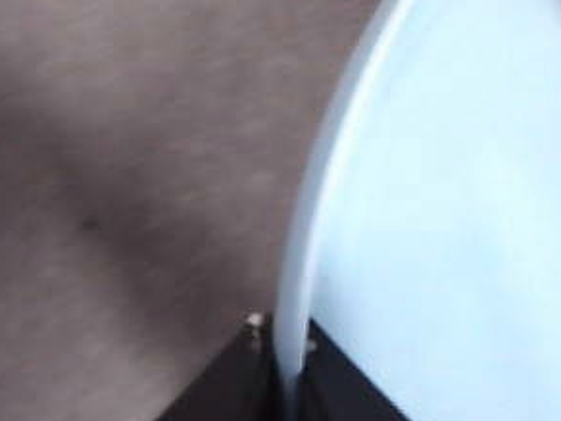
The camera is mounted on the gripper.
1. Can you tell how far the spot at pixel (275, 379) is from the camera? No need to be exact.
Its depth is about 5 inches.
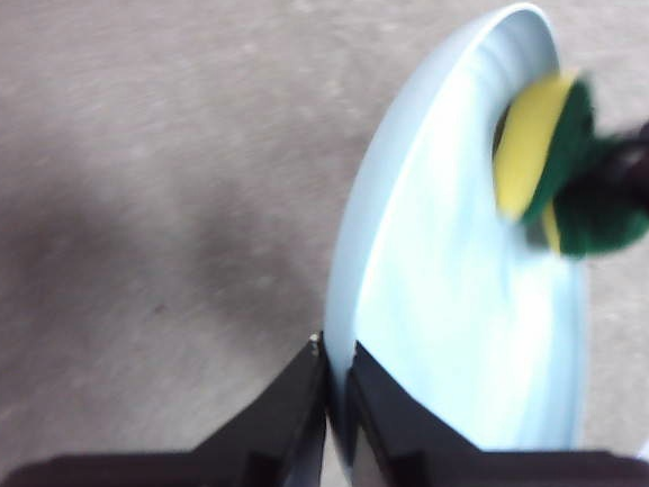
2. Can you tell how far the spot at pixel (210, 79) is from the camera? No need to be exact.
Its depth is about 15 inches.
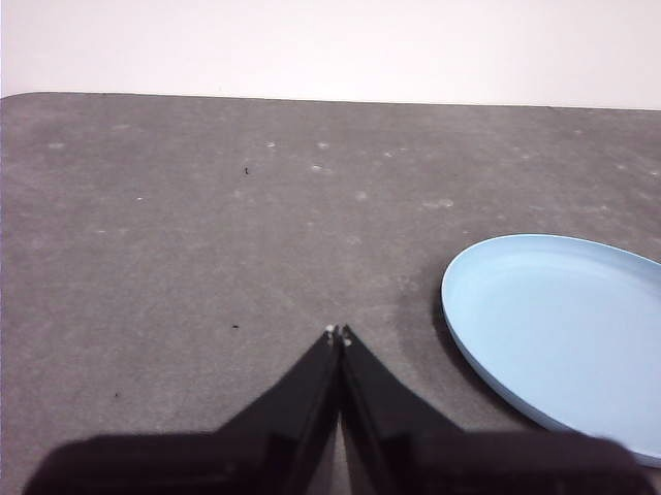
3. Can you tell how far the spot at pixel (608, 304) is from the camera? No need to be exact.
Its depth is about 13 inches.
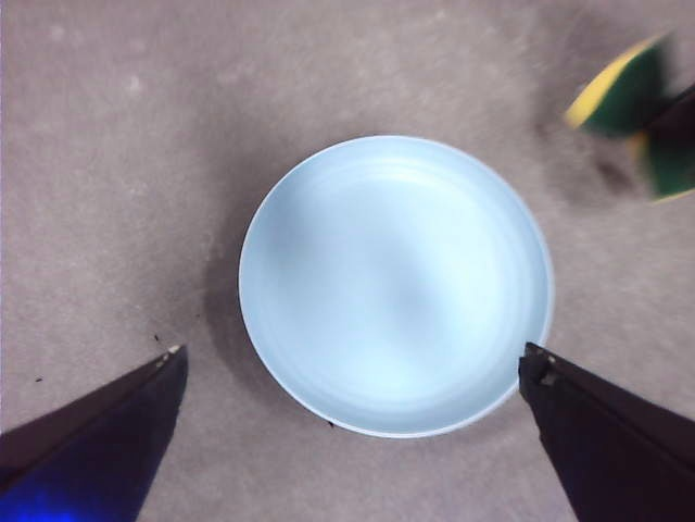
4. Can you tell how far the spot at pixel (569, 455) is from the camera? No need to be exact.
Its depth is about 4 inches.
